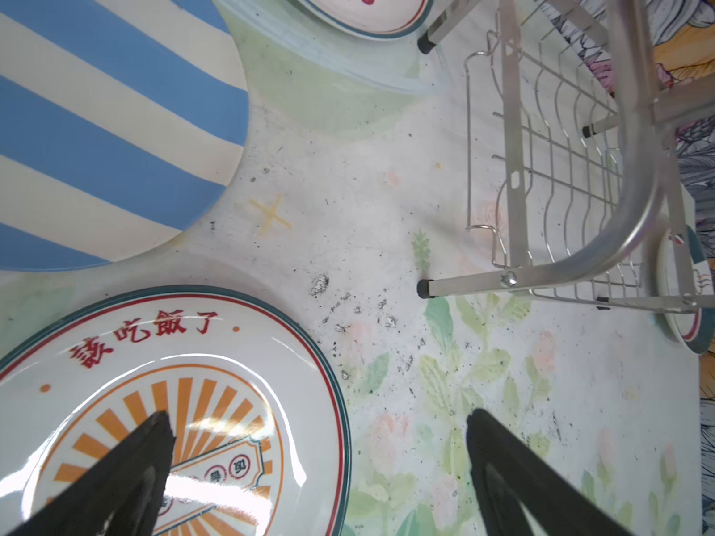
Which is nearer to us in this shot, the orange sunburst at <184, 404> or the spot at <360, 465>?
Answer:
orange sunburst at <184, 404>
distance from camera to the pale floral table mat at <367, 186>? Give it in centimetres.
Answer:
25.2
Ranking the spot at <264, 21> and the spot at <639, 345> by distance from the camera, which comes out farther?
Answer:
spot at <639, 345>
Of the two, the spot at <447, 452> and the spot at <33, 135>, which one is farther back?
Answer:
spot at <447, 452>
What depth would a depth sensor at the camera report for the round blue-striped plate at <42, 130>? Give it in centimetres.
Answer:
13.6
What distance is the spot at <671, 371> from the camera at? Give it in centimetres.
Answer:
54.0
